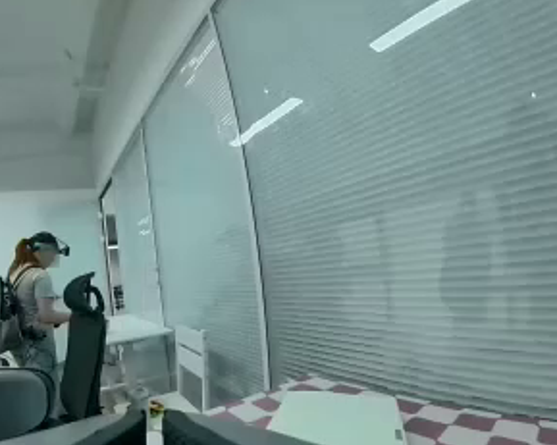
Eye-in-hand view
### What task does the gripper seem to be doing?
No clear task can be made out, as the gripper doesn't seem to be holding anything.

### Check the photo: how much farther is the spot at (151, 4) than the spot at (421, 226)? Round it.
1.1 metres

### Please identify which of the spot at (207, 103) and the spot near (338, 424) is nearest the camera.
the spot near (338, 424)

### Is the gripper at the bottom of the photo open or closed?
It looks open.

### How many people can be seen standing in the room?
There is one person standing in the room.

